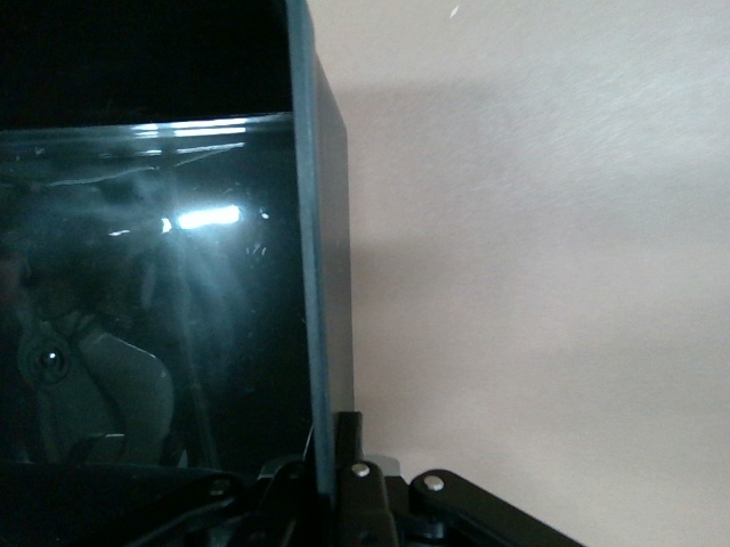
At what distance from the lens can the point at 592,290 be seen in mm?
196

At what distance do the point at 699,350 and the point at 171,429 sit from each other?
25.1cm

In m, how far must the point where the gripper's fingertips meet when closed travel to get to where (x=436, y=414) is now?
0.067

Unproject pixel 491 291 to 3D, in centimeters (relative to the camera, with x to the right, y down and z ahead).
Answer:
(5.6, 0.7, 20.1)

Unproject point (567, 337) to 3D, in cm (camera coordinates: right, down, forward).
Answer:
(9.1, 2.9, 20.1)

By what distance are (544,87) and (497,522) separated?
16.7cm

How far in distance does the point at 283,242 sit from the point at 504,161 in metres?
0.104

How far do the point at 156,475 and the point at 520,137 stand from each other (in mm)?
238

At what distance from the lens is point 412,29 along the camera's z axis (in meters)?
0.187

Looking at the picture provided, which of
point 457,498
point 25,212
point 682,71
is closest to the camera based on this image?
point 457,498

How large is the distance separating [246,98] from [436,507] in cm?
15.4

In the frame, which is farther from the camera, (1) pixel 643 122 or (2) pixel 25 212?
(2) pixel 25 212

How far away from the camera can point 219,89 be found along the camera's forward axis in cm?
16.1

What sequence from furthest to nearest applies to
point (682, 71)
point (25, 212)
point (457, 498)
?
point (25, 212) > point (682, 71) > point (457, 498)

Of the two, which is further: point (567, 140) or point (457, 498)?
point (567, 140)

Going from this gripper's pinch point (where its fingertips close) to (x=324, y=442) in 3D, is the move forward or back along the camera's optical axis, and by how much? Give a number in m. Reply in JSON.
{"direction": "back", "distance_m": 0.059}

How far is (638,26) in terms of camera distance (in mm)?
176

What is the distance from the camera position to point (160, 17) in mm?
107

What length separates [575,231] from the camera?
19.3 centimetres

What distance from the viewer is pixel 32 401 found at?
0.225 metres

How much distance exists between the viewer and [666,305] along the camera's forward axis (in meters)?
0.193

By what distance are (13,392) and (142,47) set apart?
20.0 centimetres

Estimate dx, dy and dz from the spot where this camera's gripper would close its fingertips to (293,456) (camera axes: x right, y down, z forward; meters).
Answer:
(-0.026, 0.030, 0.053)

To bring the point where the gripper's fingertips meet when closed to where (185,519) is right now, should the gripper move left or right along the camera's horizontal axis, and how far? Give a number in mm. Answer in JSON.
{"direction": "left", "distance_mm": 30}

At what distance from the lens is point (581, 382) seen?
0.666ft

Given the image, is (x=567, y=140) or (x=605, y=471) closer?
(x=567, y=140)

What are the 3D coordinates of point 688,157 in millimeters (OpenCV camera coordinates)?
(134, -49, 182)
